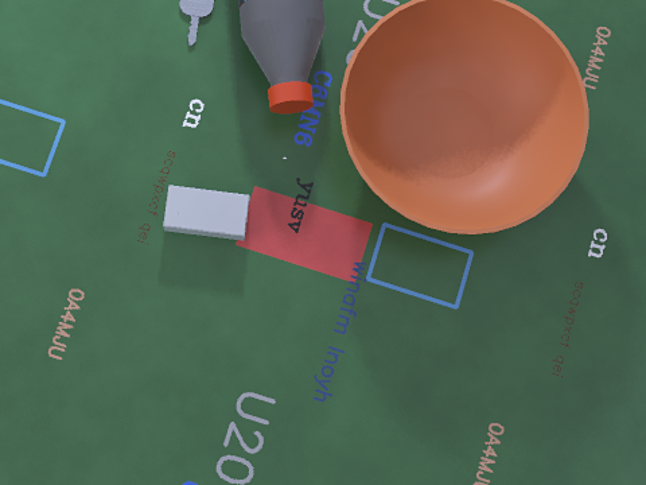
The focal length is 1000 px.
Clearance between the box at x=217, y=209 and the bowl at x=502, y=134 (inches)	3
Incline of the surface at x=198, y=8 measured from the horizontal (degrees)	2
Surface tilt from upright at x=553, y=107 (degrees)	32
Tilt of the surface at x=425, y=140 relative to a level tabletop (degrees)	0
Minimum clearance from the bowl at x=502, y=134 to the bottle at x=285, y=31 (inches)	1
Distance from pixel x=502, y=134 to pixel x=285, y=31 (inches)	7
